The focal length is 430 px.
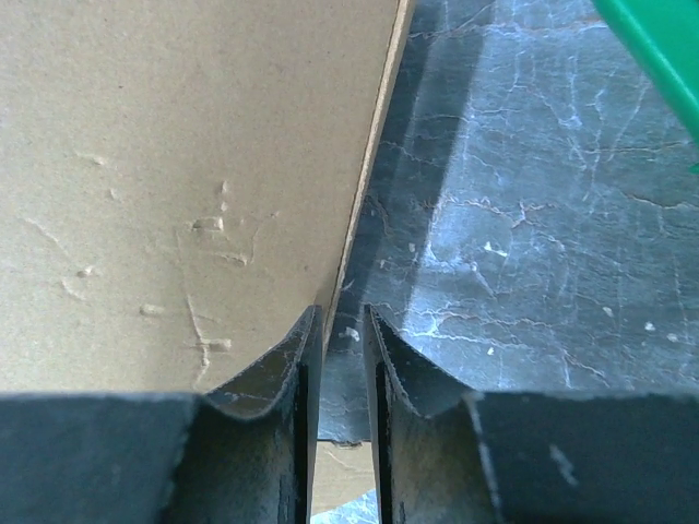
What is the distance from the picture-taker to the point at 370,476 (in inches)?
8.41

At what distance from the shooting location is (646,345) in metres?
0.148

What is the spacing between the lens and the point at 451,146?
0.555 feet

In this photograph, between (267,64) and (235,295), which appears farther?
(235,295)

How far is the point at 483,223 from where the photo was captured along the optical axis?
0.168 meters

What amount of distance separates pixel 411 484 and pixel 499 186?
0.128 meters

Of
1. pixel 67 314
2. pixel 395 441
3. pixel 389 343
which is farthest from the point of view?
pixel 67 314

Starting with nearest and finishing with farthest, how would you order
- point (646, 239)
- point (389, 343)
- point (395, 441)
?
point (395, 441), point (389, 343), point (646, 239)

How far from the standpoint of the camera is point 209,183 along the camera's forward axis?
0.160 m

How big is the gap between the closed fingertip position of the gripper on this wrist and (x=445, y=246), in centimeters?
5.6

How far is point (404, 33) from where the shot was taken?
15.2 cm

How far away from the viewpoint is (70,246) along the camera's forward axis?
161mm

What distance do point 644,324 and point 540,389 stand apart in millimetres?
44

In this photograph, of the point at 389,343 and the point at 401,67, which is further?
the point at 401,67

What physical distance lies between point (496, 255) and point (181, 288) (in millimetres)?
126

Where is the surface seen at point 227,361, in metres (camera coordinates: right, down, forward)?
(-0.051, 0.043, 0.183)

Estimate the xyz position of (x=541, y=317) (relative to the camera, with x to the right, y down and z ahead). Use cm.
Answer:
(7.4, 2.1, 16.3)

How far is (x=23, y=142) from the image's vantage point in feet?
0.491

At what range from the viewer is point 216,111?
6.04 inches

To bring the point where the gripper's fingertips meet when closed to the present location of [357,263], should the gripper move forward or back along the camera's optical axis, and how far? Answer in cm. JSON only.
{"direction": "forward", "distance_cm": 4.7}

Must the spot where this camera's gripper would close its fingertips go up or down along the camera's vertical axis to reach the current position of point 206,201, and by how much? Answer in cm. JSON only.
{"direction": "up", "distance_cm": 4.2}

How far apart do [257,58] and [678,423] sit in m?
0.156

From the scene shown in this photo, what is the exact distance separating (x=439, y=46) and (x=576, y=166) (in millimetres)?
69

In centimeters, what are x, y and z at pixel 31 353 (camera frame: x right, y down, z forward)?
(-12.9, 3.7, 17.2)

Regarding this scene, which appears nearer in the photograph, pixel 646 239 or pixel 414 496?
pixel 414 496

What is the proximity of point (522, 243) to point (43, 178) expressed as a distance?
0.587 ft

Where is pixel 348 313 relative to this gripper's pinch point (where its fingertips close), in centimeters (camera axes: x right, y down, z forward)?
(0.3, 0.6, 5.3)
